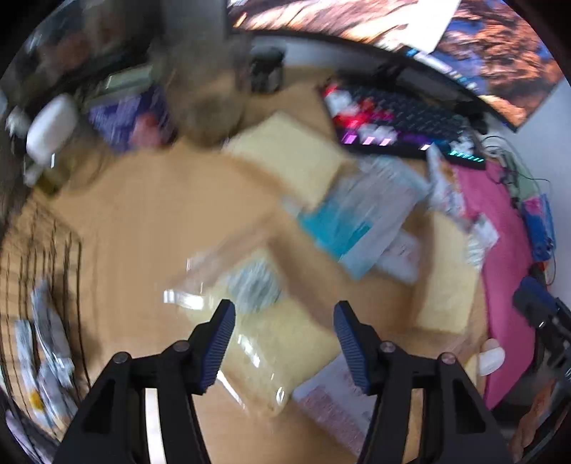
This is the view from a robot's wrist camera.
So how far away from us is the bagged bread slice at <271, 343> in this picture in centimeters? Reply in plain English.
=> 14.5 cm.
what depth is the spot at <126, 241> at
Give it in centimeters. Reply in plain English.
=> It's about 15.2 cm away.
Range to the spot at <291, 130> in centimeters? Reply in plain English.
=> Around 19.1 cm.
